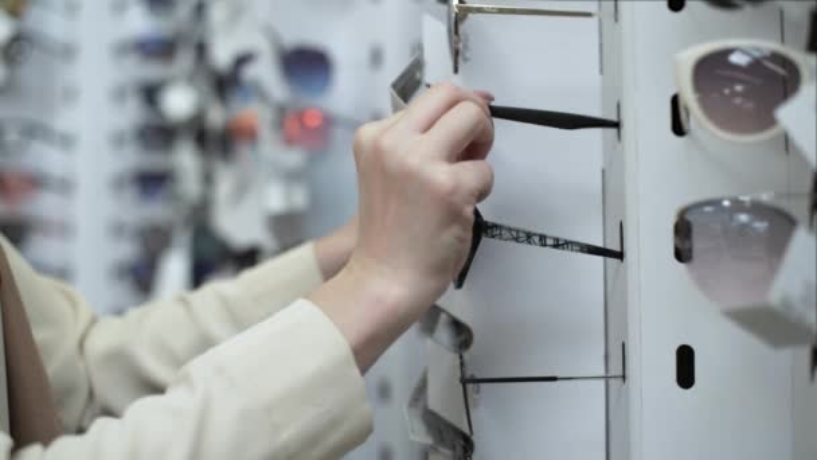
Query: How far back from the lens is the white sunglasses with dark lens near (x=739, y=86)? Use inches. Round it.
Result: 24
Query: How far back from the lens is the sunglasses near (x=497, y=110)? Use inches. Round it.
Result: 28
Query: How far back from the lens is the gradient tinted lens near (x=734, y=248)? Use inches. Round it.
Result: 23
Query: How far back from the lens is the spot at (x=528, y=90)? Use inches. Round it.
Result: 30
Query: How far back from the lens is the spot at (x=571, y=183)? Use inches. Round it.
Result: 30
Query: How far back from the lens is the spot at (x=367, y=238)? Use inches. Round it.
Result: 26
